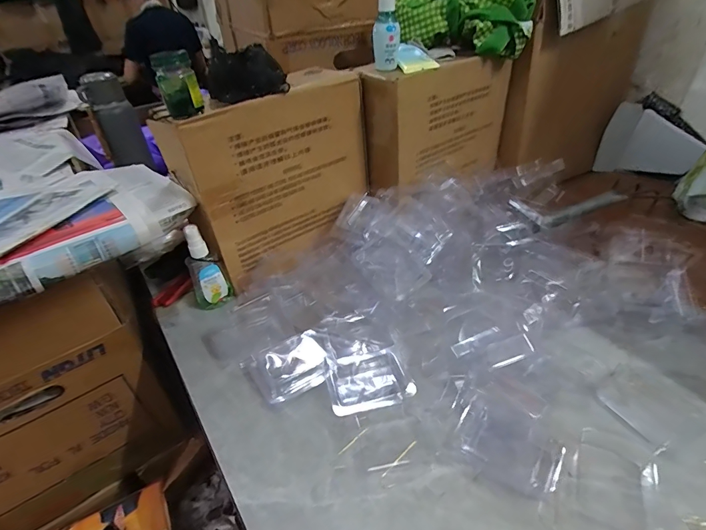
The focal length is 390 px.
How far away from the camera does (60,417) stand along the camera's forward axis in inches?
23.65

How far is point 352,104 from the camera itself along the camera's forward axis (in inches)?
23.00

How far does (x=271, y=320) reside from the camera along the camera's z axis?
0.565 meters

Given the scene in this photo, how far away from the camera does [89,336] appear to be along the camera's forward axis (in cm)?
56.7

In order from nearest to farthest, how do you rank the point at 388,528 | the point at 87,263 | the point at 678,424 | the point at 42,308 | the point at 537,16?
1. the point at 388,528
2. the point at 678,424
3. the point at 87,263
4. the point at 42,308
5. the point at 537,16

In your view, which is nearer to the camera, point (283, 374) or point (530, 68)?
point (283, 374)

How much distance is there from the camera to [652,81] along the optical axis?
0.836 metres

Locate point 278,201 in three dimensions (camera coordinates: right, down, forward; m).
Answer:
(-0.113, -0.096, 0.588)

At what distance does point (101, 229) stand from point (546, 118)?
0.756 metres

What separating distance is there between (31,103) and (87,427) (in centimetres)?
95.2

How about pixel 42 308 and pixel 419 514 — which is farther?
pixel 42 308

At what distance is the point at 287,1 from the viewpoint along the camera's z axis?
678 millimetres

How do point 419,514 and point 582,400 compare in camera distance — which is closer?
point 419,514

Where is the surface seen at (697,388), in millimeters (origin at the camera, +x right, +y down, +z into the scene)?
(385, 137, 431)

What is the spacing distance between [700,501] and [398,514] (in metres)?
0.264

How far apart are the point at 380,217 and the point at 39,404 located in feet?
1.905

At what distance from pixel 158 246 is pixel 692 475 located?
0.772m

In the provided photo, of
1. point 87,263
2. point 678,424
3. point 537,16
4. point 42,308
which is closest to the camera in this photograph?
point 678,424

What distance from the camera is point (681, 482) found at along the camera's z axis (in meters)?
0.352

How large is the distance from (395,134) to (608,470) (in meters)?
0.488

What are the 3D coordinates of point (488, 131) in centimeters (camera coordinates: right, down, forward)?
(25.1, -24.8, 71.5)

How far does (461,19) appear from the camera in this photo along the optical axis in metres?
0.614

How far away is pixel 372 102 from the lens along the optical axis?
0.594 metres
